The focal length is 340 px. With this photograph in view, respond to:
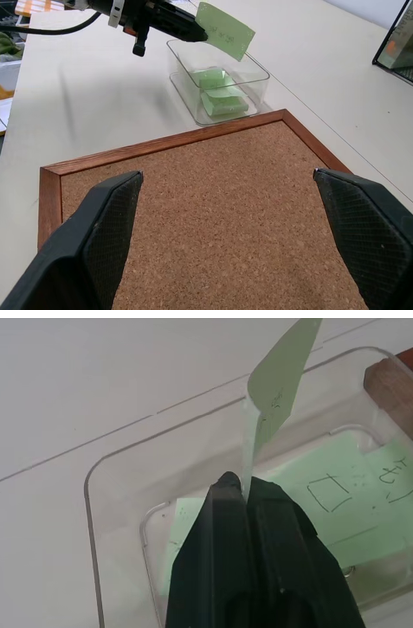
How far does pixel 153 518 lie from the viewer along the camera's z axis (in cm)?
20.9

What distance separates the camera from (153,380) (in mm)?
275

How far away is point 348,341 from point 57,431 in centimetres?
23.3

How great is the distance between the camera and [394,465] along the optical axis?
0.16 m

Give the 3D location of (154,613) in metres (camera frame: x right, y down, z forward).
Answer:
(-0.027, 0.074, 0.181)

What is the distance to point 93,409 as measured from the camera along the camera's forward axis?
0.28 metres

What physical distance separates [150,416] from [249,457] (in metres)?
0.17

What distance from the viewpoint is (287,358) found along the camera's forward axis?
9.8 cm

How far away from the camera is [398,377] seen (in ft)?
0.62

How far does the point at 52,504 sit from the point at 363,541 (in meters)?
0.20

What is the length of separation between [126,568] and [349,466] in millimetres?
136

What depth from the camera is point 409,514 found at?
0.15 metres

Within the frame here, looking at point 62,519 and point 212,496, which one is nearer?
point 212,496

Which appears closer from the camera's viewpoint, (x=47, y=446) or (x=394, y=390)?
(x=394, y=390)

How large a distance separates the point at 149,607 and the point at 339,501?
0.369 ft

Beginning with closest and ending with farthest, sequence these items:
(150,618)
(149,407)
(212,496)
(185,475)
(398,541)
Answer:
(212,496)
(398,541)
(150,618)
(185,475)
(149,407)

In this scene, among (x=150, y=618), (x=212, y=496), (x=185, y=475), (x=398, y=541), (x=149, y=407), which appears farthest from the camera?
(x=149, y=407)

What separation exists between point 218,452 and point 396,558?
0.368 feet

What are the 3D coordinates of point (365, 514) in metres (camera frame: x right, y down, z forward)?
(0.074, 0.020, 0.157)

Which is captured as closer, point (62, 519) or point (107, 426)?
point (62, 519)

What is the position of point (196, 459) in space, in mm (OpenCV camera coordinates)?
(-6, -8, 214)

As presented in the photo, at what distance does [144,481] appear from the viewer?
21.3cm

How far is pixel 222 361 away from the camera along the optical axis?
26.3 cm
